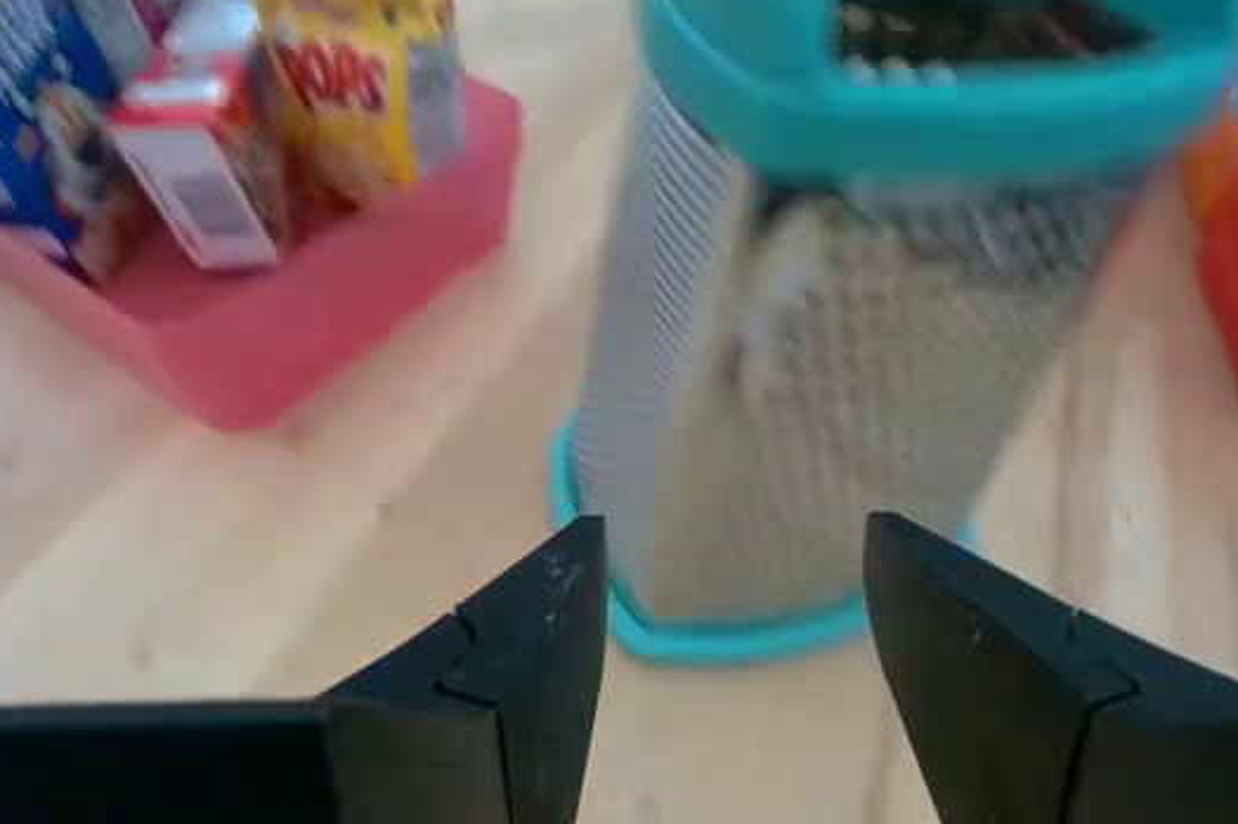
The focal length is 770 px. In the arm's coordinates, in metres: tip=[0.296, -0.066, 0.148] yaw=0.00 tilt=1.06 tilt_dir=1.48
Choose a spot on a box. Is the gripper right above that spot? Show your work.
Box: pixel (5, 79)
Spot straight below the gripper: (614, 807)
Gap right in the image ≈ -0.243 m
Gap up in the image ≈ 0.218 m
Image right, in the arm's axes = (cos(yaw), sin(yaw)) = (cos(0.00), sin(0.00)) = (1.000, 0.000)
Image up, in the arm's axes = (-sin(yaw), cos(yaw)) = (0.000, 1.000)
Move = gap right × image right + gap up × image up = -0.243 × (1.000, 0.000) + 0.218 × (0.000, 1.000) = (-0.243, 0.218) m
Goal = tip + move = (0.296, -0.066) + (-0.243, 0.218) = (0.053, 0.152) m
Distance to move = √((-0.243)² + 0.218²) = 0.326 m
Lined up (within 0.02 m)? 0.326 ≥ 0.02, so no
